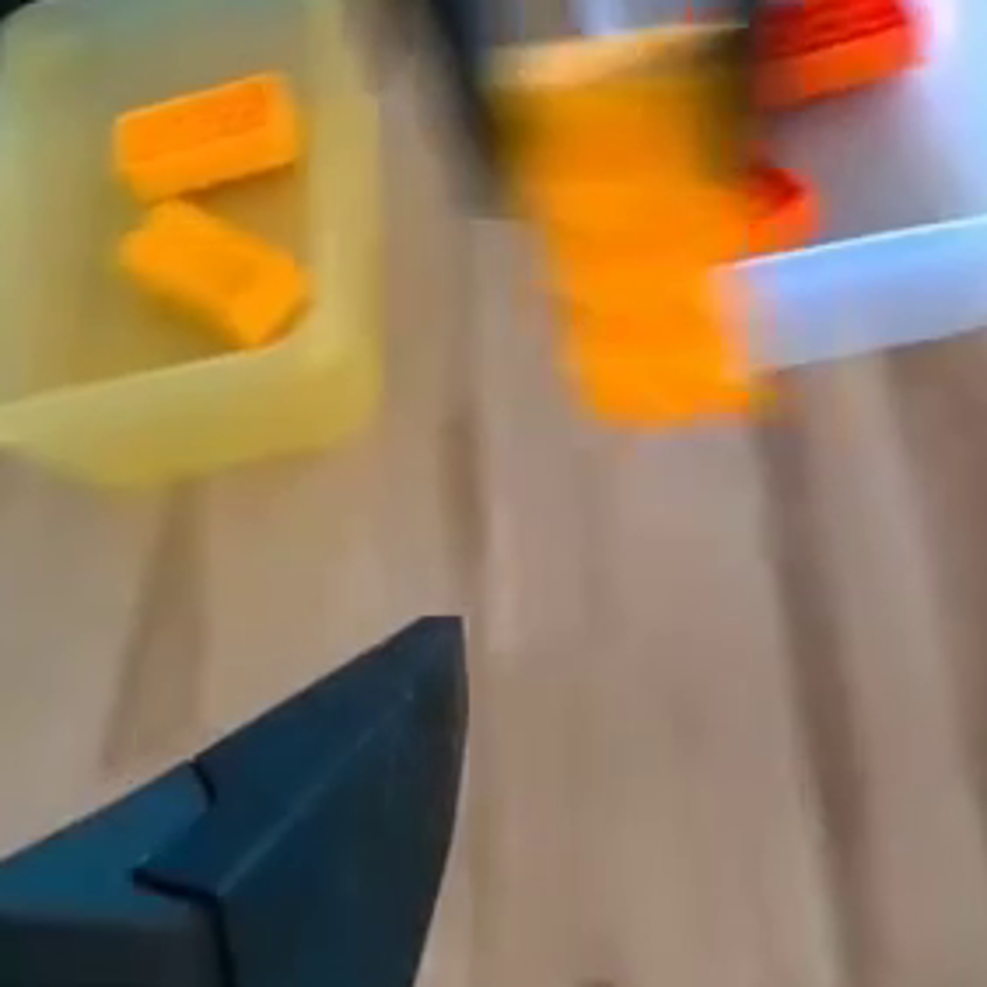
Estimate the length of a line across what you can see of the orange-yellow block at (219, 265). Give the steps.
Real size ≈ 3.4 cm
Opposite edges: (190, 312), (240, 232)
Apparent size = √((240 − 190)² + (312 − 232)²) = 94 px
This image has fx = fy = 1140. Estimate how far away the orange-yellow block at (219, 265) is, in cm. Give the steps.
Distance = focal length × real size / apparent size = 1140 × 3.4 / 94 = 41.2 cm
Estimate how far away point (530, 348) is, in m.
0.395
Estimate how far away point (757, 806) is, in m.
0.310
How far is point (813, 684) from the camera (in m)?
0.324
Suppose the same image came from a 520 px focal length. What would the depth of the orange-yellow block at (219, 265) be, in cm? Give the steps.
Distance = focal length × real size / apparent size = 520 × 3.4 / 94 = 18.8 cm
